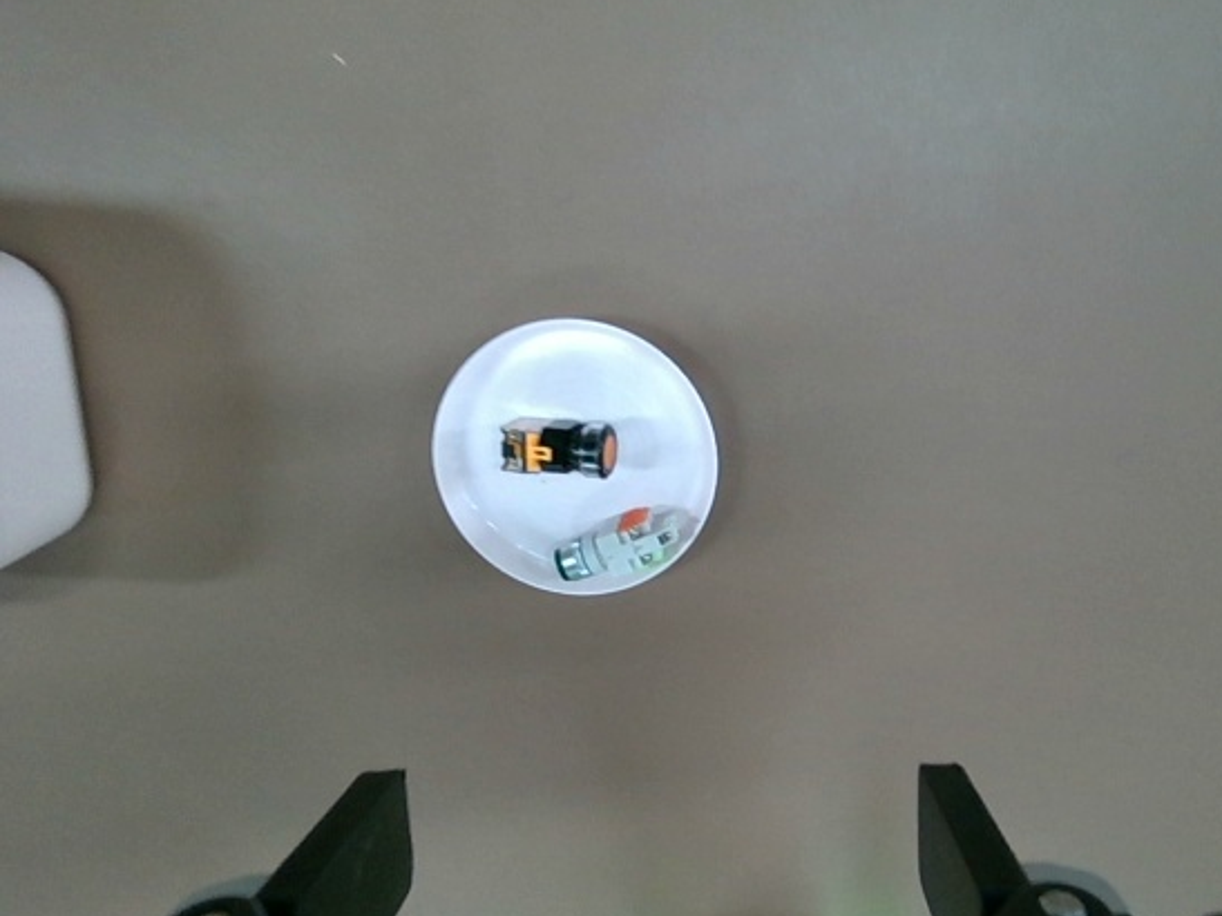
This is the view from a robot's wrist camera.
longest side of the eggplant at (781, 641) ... No eggplant visible
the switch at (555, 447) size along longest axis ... 7.2 cm
